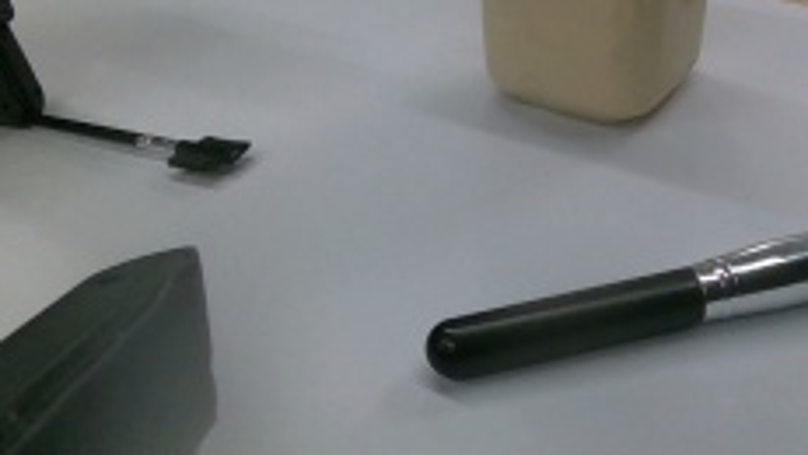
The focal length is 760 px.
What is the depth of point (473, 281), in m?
0.25
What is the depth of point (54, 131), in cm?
33.5
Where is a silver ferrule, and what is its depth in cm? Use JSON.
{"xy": [799, 267], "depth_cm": 22.4}
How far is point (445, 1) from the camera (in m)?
0.44
